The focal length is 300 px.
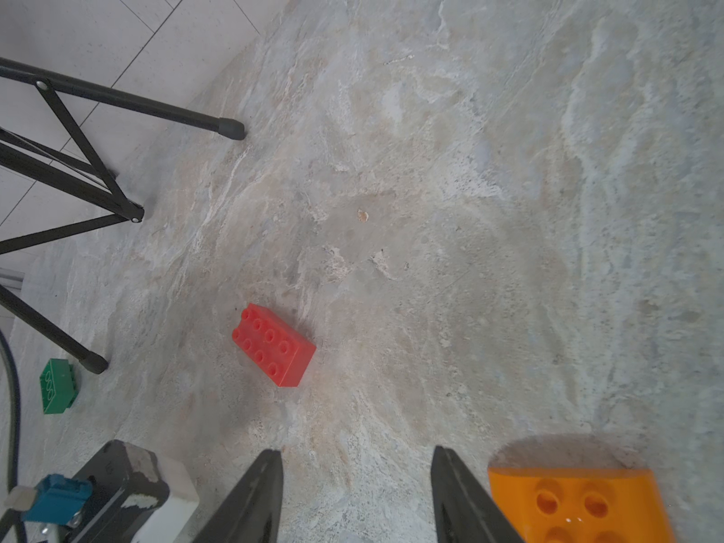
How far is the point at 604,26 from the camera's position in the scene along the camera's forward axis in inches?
7.30

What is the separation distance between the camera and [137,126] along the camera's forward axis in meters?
0.45

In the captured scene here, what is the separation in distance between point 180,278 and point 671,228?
39.0 centimetres

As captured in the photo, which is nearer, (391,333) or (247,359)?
(391,333)

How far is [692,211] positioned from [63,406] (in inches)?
23.68

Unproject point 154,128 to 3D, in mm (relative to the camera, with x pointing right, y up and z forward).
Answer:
(-310, 198, 456)

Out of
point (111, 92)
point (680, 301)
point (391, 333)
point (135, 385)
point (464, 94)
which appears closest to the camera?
point (680, 301)

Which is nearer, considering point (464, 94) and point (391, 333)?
point (391, 333)

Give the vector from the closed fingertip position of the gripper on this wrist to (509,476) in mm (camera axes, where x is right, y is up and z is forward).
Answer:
(68, -31, 42)

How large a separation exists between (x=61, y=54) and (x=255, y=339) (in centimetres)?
43.3

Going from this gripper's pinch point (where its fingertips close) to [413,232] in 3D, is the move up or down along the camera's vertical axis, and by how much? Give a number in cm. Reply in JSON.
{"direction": "up", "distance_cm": 7.9}

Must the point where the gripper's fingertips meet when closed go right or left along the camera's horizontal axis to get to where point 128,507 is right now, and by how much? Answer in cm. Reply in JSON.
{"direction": "left", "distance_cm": 11.4}

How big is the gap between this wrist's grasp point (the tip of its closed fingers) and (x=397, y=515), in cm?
10.3

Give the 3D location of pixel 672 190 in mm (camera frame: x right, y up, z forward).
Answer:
(146, 35, 148)

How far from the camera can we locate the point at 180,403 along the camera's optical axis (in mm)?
276

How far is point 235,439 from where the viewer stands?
23.3 centimetres

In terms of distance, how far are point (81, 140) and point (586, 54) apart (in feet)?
1.38

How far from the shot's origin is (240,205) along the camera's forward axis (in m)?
0.31

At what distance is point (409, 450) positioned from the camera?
170mm

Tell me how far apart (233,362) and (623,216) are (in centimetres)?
27.9

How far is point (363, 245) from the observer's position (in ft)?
0.74

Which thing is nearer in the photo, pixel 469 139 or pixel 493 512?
pixel 493 512

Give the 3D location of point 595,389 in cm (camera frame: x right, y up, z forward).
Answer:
(10.7, -5.1, 14.0)

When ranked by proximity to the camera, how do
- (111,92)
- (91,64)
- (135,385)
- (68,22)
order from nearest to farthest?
1. (111,92)
2. (135,385)
3. (68,22)
4. (91,64)

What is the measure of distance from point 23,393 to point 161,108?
1.710 ft

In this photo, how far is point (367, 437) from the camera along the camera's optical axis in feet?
0.60

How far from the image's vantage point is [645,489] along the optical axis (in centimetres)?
11.6
